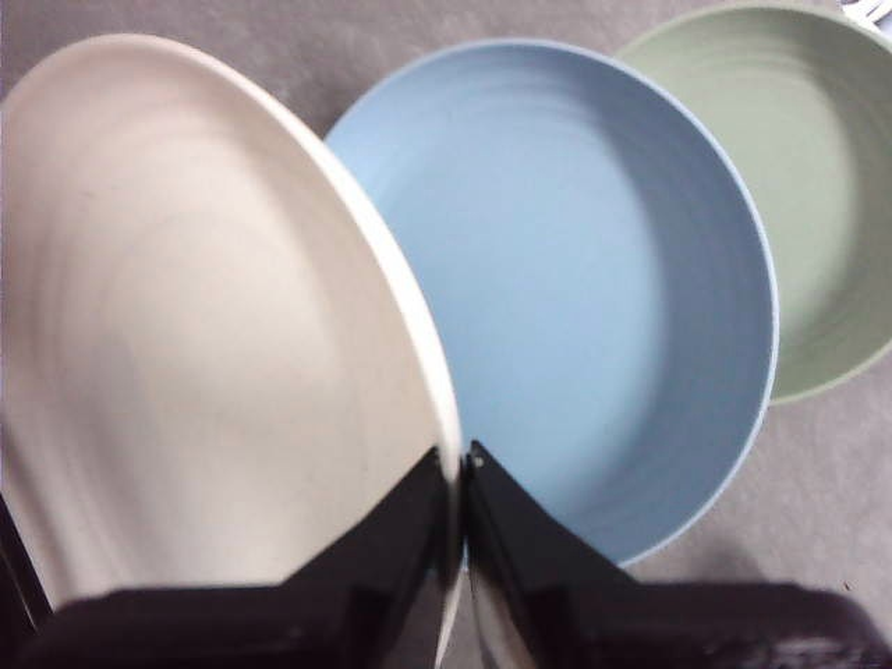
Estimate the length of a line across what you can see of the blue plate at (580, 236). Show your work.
Real size ≈ 17.8 cm
Edge pixels: (480, 43), (699, 513)
Size in pixels = √((699 - 480)² + (513 - 43)²) = 519 px
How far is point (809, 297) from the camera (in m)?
0.32
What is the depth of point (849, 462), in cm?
44.3
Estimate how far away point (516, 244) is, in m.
0.26
